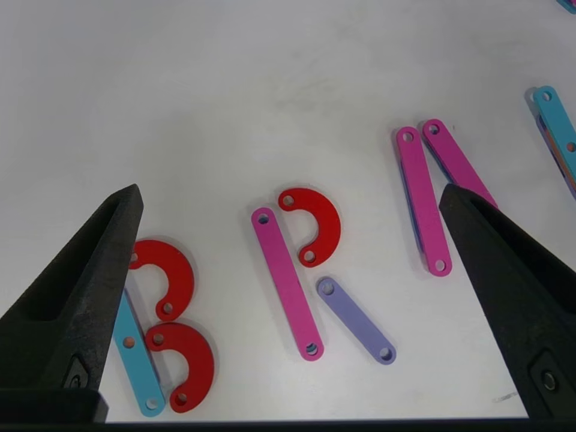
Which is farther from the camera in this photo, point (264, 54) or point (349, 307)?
point (264, 54)

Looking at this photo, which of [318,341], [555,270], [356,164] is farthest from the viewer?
[356,164]

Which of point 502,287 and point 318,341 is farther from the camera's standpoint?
point 318,341

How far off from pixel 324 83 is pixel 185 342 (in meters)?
0.25

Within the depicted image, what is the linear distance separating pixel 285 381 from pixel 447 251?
17.3 cm

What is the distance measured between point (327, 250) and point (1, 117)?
0.31 m

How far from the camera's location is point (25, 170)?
0.32 m

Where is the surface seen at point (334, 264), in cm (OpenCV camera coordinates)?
(3.9, 4.1, 33.3)

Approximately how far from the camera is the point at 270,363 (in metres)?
0.32

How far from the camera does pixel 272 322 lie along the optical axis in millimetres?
322

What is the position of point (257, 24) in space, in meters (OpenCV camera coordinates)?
(-0.029, -0.177, 0.354)

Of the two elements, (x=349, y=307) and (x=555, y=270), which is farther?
(x=349, y=307)

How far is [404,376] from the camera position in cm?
32.7

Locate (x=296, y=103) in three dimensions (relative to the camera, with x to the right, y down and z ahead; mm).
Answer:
(7, -101, 347)

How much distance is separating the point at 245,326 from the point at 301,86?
216 millimetres

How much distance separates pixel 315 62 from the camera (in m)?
0.35

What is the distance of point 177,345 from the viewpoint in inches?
11.98

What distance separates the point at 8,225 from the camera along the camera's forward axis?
0.31 meters

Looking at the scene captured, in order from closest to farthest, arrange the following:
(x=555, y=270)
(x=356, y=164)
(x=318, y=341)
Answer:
(x=555, y=270), (x=318, y=341), (x=356, y=164)

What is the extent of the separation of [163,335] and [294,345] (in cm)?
10.7

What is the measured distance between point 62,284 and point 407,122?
331 millimetres

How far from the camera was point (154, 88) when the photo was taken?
337 mm

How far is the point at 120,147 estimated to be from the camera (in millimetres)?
328
